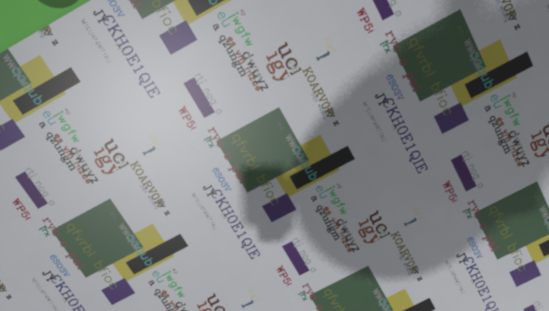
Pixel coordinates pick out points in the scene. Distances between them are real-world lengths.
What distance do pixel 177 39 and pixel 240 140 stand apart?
44 millimetres

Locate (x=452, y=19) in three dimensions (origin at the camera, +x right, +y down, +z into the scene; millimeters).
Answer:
(66, -50, 233)

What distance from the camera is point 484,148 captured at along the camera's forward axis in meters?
0.247

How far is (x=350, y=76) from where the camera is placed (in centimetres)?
24.0

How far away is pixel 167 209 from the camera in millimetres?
255

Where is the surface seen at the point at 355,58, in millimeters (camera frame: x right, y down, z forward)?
(30, -36, 238)

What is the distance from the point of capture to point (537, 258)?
26.0 cm

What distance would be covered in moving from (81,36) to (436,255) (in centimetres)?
16.3

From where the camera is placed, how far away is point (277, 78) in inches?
9.46

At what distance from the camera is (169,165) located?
0.250 m

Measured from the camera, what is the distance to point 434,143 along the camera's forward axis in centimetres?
24.6

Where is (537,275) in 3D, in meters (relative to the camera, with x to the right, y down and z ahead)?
(0.111, 0.051, 0.262)

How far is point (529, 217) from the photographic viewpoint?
25.5 centimetres

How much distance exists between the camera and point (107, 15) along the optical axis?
0.771ft

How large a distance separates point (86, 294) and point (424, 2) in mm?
178
